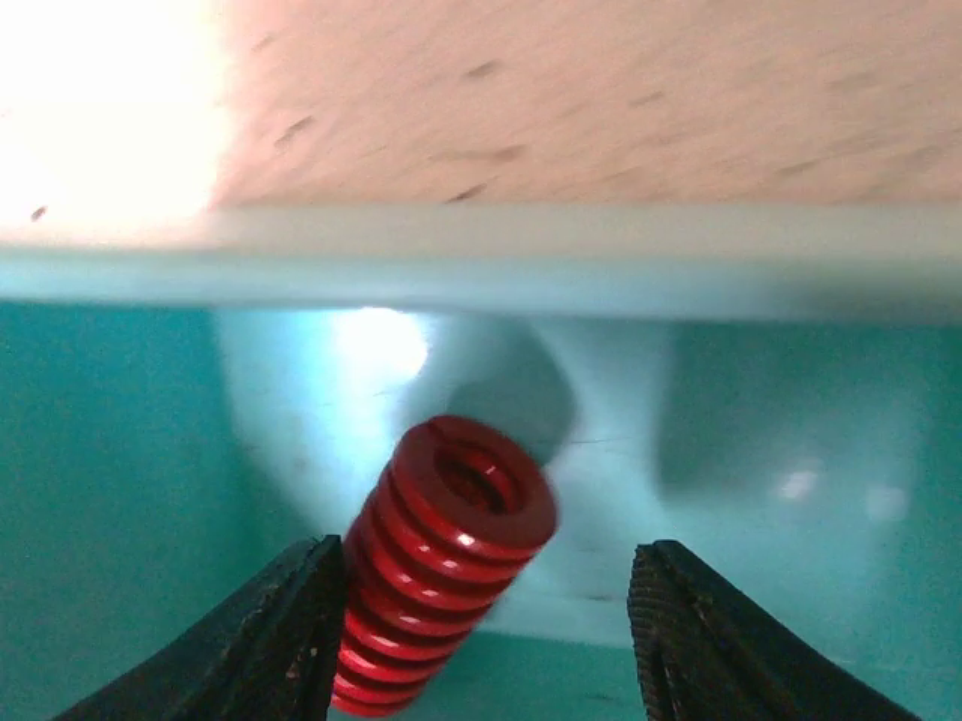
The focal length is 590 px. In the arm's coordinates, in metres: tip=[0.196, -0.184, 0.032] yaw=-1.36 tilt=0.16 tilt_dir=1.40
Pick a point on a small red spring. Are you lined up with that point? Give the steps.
Small red spring: pixel (459, 511)
Where the gripper would land: (494, 573)
Error right in the picture ≈ -0.006 m
Error up in the picture ≈ 0.011 m
Picture right, in the arm's axes = (cos(yaw), sin(yaw)) = (cos(-1.36), sin(-1.36)) = (0.209, -0.978)
Picture up, in the arm's axes = (-sin(yaw), cos(yaw)) = (0.978, 0.209)
Move = error right × picture right + error up × picture up = -0.006 × (0.209, -0.978) + 0.011 × (0.978, 0.209) = (0.010, 0.008) m
New position = tip + move = (0.196, -0.184) + (0.010, 0.008) = (0.206, -0.176) m
Distance to move = √(0.010² + 0.008²) = 0.013 m
Lined up (within 0.02 m)? 0.013 < 0.02, so yes
